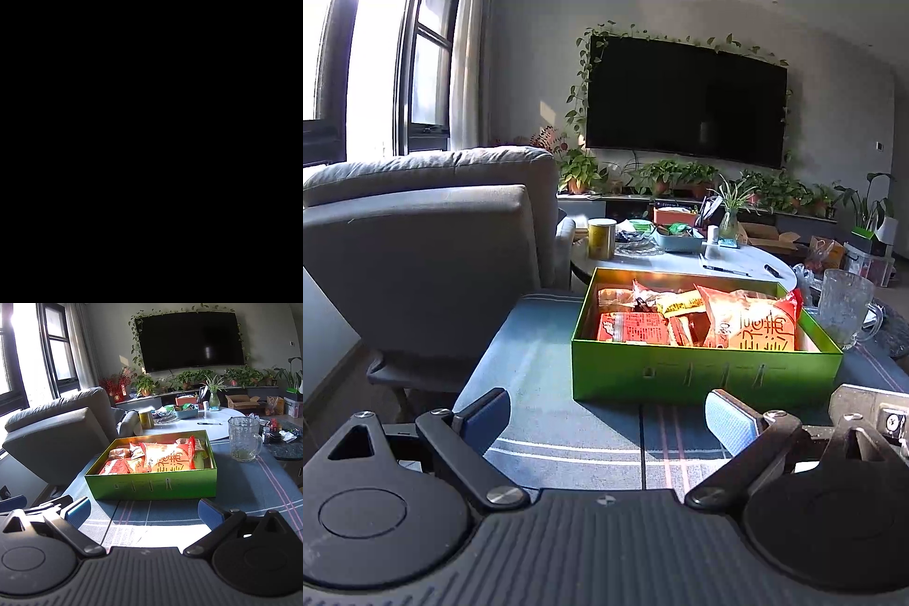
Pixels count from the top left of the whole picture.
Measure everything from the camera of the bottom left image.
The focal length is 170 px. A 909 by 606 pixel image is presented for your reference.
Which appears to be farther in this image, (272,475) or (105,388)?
(105,388)

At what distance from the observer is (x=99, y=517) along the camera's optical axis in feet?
1.005

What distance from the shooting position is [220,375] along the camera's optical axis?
2182 mm

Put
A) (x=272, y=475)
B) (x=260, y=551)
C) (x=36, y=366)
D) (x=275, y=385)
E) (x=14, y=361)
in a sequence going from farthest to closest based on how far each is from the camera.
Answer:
(x=275, y=385), (x=36, y=366), (x=14, y=361), (x=272, y=475), (x=260, y=551)

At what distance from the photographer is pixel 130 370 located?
7.317ft

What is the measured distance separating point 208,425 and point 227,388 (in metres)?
1.560

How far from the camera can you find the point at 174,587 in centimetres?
3.7

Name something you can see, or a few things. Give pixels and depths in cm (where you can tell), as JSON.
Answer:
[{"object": "glass mug", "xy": [244, 439]}, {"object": "white round table", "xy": [189, 422], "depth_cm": 100.1}]

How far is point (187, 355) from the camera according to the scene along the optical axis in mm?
2085

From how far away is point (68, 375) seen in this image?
6.221ft

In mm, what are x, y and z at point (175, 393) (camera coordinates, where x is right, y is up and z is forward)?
(327, 815, 2193)

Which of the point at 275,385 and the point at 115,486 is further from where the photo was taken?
the point at 275,385

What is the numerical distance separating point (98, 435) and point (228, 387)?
2.103 m

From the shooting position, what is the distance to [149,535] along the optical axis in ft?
0.830

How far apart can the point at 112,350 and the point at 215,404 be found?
180.1 cm

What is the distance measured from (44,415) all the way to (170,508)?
2.026 feet

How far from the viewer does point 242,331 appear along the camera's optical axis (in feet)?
5.970

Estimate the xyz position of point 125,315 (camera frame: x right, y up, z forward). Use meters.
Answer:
(-0.344, 1.982, 1.857)
